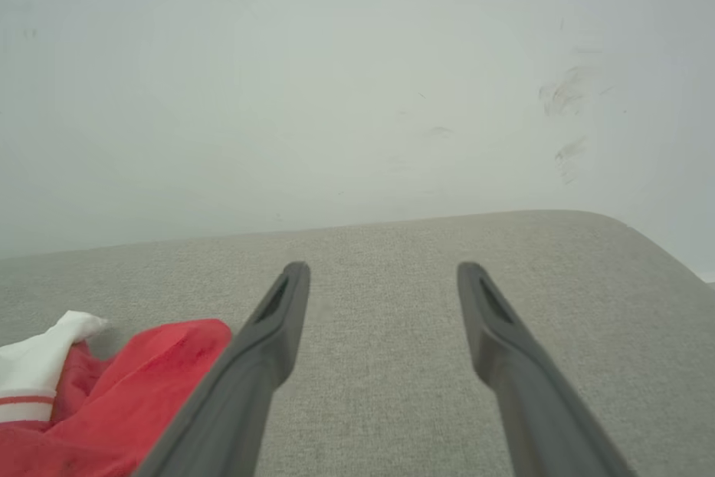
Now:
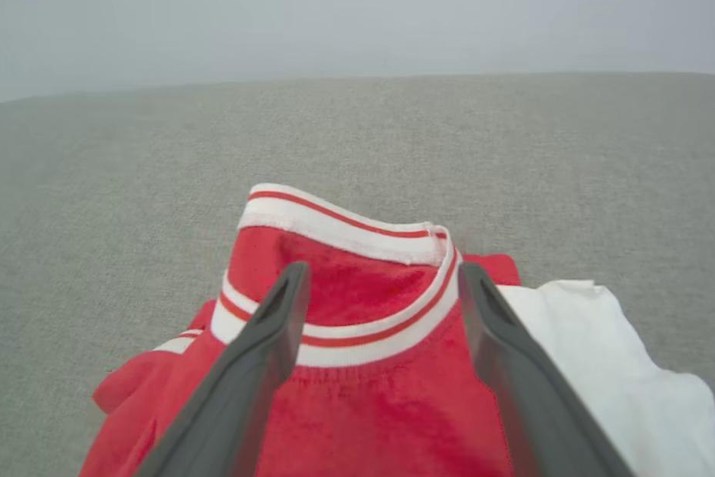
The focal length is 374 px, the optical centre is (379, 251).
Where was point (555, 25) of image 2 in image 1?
[428, 183]
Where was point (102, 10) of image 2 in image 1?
[28, 185]
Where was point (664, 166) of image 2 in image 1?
[511, 279]
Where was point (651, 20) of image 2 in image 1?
[496, 175]
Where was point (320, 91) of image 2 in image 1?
[231, 245]
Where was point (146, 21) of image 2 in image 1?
[72, 194]
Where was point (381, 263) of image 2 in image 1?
hidden
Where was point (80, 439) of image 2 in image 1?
out of view
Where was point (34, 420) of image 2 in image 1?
out of view
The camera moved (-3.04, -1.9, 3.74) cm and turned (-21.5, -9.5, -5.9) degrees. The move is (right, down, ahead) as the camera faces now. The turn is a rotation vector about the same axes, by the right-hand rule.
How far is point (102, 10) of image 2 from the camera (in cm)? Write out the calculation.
Match in image 1: (28, 185)
Lens distortion: too large to triangulate
Estimated depth: about 51.6 cm
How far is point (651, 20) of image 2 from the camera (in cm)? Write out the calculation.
Match in image 1: (496, 175)
Lens distortion: too large to triangulate
Estimated depth: about 43.3 cm
